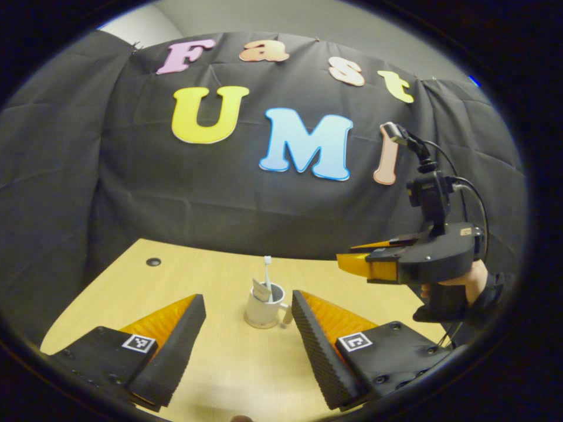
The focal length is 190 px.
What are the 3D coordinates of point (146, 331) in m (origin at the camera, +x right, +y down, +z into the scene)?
(-0.068, 0.075, 0.060)

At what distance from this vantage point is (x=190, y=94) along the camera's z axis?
0.585 m

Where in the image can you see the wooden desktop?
(226, 364)

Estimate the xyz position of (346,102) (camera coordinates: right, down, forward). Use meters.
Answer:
(0.330, -0.569, 0.709)

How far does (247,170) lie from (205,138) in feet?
0.779

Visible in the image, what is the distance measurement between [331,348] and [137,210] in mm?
964

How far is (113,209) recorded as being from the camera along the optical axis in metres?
0.676

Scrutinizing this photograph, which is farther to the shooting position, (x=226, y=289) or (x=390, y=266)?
(x=226, y=289)

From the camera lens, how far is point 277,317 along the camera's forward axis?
45.9cm

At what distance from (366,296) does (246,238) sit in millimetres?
602

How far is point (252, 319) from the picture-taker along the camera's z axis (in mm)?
413

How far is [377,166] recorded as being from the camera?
83.7 centimetres

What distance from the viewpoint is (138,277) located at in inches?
17.67

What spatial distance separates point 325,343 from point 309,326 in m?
0.020

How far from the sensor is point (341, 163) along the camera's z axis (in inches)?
31.67

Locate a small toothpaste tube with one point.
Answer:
(260, 291)

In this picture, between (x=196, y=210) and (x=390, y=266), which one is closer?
(x=390, y=266)

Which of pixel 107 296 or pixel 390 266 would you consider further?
pixel 107 296

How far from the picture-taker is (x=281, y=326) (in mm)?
433
